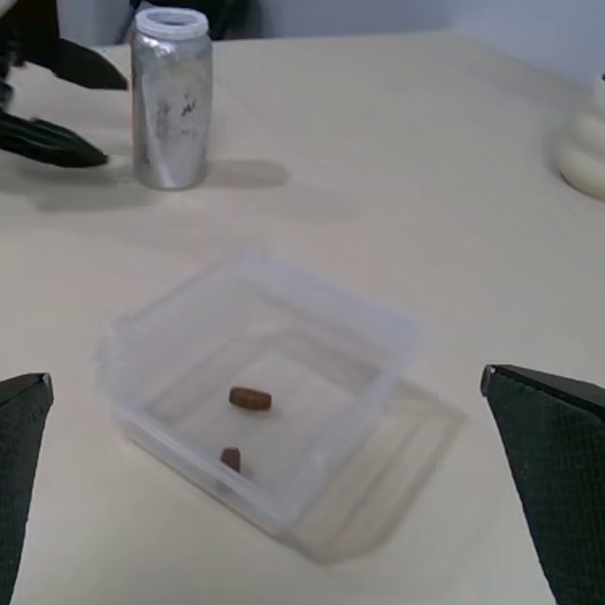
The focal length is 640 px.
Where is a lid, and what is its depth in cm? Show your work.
Position in the image: (158, 21)
Endpoints: (136, 24), (207, 24)
Size in pixels = 207 − 136 = 71 px
True size ≈ 4.4 cm
Depth = focal length × true size / size in pixels = 640 × 4.4 / 71 = 39.7 cm
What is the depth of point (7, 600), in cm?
8.1
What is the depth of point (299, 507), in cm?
25.8
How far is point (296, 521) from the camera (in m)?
0.258
